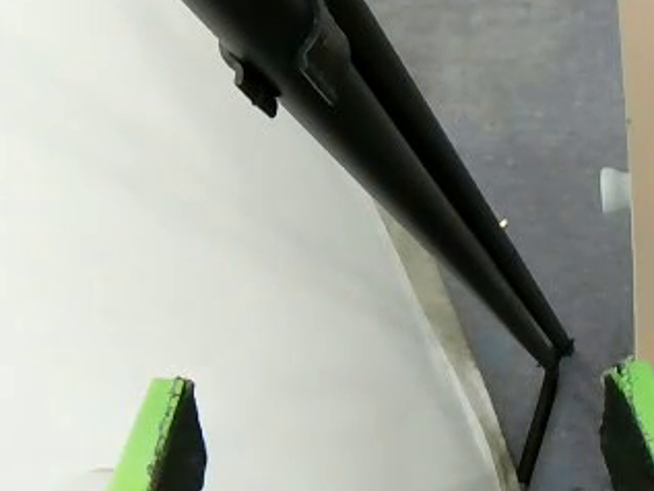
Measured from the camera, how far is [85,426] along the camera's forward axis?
379 millimetres

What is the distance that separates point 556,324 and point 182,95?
51.4cm

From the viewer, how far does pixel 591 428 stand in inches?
46.05

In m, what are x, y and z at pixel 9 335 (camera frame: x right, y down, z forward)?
(-0.160, 0.047, 0.353)

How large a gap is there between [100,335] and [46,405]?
0.077 m

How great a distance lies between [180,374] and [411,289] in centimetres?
81.8

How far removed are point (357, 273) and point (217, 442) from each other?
551mm

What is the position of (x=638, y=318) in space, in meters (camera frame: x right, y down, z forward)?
(0.161, 0.041, 0.368)

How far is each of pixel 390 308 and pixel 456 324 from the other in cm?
22.6

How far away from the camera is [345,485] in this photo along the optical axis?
0.647m

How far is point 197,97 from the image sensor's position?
2.581ft

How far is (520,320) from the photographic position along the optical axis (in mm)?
647

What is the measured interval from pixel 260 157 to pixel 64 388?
0.542 m

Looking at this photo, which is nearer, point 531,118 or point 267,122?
point 267,122

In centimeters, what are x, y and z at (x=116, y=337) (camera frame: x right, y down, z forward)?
(-12.8, 5.7, 44.3)

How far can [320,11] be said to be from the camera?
0.650 ft

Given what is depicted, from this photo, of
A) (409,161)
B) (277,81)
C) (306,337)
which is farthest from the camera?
(306,337)

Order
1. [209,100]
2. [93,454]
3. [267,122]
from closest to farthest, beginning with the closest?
[93,454] < [209,100] < [267,122]

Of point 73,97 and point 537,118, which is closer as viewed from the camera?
point 73,97

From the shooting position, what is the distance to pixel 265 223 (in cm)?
78.3

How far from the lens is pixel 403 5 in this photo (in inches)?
59.15

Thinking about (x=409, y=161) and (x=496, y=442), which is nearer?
(x=409, y=161)

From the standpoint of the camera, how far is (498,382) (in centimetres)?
125.8
